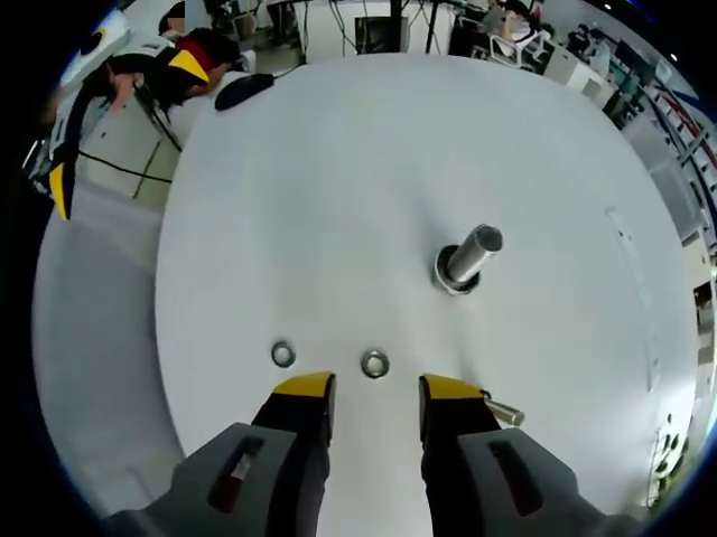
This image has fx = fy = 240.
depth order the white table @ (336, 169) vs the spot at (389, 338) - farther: The white table @ (336, 169).
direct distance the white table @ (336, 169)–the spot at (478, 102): 10.1 inches.
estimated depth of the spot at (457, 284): 6.2 inches.
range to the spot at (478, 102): 10.2 inches.
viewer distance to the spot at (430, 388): 3.5 inches.
